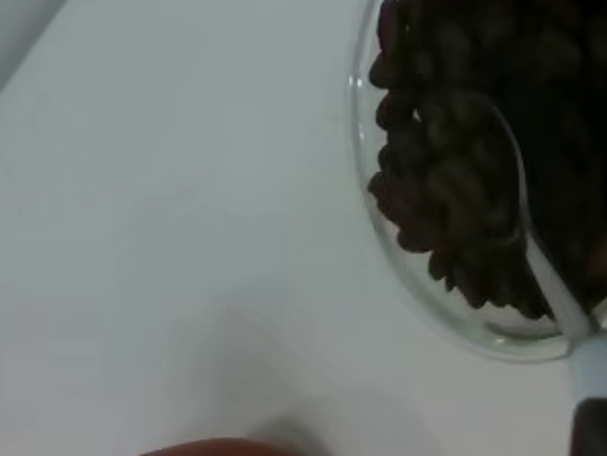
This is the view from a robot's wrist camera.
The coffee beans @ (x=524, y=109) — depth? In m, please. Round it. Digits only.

0.22

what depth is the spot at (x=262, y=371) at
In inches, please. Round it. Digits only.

17

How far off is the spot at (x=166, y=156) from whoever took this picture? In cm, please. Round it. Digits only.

48

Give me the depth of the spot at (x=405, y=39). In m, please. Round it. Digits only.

0.24

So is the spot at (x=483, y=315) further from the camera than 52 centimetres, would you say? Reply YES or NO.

NO

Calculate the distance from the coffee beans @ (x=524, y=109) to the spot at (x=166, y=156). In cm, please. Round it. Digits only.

27

